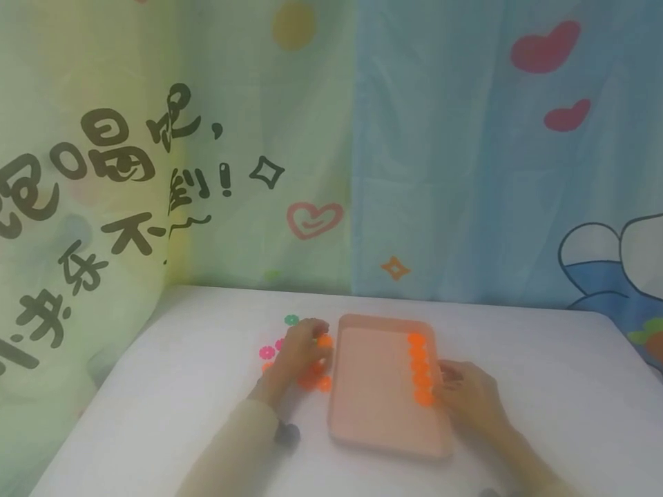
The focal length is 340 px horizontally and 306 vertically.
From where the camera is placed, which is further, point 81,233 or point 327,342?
point 327,342

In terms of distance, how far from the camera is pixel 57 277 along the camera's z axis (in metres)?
0.485

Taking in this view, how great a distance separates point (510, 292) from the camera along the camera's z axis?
2.678 feet

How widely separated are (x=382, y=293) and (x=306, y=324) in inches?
10.61

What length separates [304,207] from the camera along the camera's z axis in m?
0.697

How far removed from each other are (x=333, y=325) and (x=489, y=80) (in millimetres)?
522

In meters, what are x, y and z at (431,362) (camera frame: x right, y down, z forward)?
(0.184, 0.238, 0.676)

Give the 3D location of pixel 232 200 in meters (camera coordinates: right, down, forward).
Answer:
(-0.208, -0.113, 0.700)

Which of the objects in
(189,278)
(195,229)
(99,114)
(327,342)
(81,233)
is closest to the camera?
(99,114)

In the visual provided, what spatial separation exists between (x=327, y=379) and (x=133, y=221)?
47.8 cm

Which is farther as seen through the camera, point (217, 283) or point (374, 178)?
point (217, 283)

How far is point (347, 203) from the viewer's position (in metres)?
0.701

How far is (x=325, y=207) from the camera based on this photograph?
70.9 cm

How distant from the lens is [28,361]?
440 mm

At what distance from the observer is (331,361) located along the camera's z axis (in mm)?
648

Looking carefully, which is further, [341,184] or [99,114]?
[341,184]

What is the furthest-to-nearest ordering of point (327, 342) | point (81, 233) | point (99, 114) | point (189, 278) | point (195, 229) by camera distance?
point (189, 278) > point (195, 229) > point (327, 342) > point (81, 233) > point (99, 114)

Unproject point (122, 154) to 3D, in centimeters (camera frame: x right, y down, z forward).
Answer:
(-33.6, -17.0, 50.9)

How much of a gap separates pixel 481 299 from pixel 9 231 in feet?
2.933

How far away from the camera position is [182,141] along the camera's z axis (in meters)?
0.612

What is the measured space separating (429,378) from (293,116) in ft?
1.882

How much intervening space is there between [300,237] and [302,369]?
0.318 meters

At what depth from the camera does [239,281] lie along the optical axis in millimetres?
869
